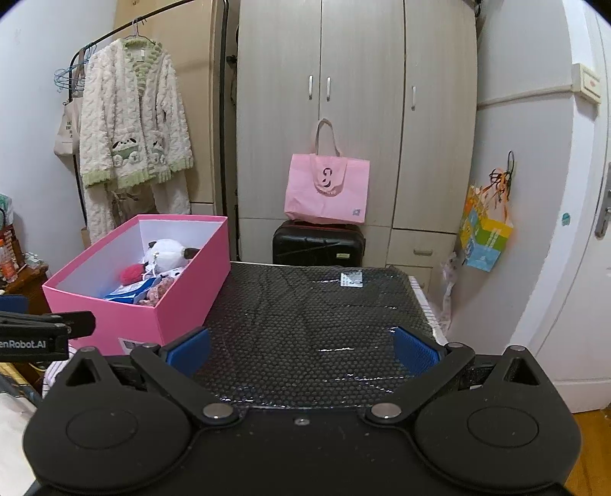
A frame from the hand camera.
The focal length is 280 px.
The picture puts the spot at (86, 229) at a depth of 1.256 metres.
The additional distance from the camera to the spot at (193, 174), beyond the spot at (359, 187), is 0.264 metres.
For the spot at (515, 129) versus the spot at (398, 94), the deeper object is the spot at (398, 94).
The estimated depth of the spot at (218, 66) from the camera is 1.086 metres.
The distance from the camera to the spot at (250, 227) is 1.300 metres.
As the crow flies, the spot at (515, 129) to the spot at (193, 174) is 1.431 metres.
